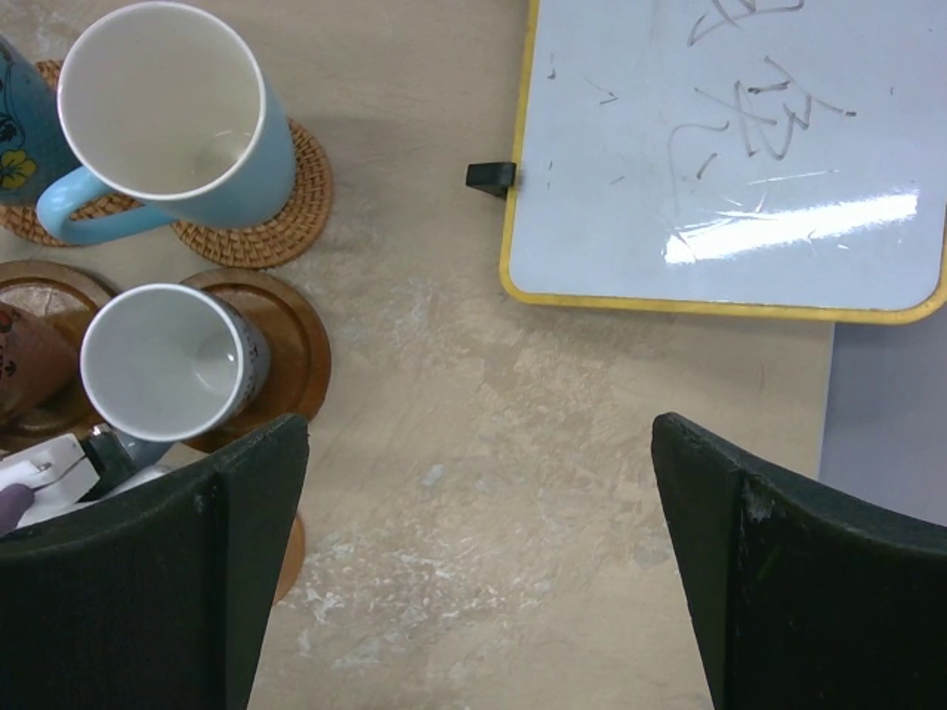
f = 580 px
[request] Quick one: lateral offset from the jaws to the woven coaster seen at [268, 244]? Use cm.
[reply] 12.6 centimetres to the left
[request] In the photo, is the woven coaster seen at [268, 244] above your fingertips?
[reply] Yep
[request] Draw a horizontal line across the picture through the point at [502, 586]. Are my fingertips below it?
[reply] Nope
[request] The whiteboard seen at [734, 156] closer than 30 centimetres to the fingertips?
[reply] Yep
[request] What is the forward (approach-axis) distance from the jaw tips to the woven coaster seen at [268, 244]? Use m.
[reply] 0.188 metres
